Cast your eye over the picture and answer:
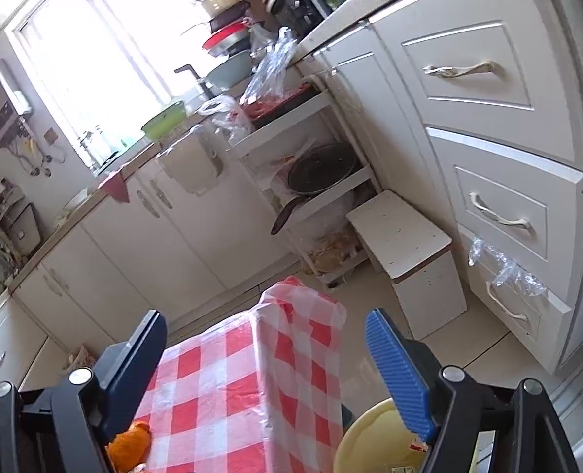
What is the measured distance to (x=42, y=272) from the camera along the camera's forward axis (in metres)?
1.130

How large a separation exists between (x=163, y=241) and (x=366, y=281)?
831mm

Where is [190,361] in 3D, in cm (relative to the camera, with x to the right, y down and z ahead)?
(-17.6, 22.2, 48.3)

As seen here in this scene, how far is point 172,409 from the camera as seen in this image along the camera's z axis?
1.315 ft

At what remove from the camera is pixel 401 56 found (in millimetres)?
409

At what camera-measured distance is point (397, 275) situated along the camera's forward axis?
639mm

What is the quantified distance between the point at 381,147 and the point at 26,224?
2080 mm

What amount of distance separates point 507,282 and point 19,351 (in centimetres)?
195.8

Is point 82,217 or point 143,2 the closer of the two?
point 82,217

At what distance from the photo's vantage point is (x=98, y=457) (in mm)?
41

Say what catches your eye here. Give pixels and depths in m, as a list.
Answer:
- peel (128,442): 0.329 m
- table (247,403): 0.351 m
- bin (360,461): 0.399 m

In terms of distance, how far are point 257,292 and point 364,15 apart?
1.150m

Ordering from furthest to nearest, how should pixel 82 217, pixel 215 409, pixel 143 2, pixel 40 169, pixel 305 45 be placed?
pixel 40 169 → pixel 143 2 → pixel 82 217 → pixel 305 45 → pixel 215 409

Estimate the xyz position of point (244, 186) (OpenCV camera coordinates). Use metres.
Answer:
(-0.182, -0.197, 1.166)

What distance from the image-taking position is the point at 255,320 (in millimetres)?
487

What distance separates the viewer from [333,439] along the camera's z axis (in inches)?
16.58

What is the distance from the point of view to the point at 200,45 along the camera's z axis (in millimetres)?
1343

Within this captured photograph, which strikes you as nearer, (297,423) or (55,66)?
(297,423)
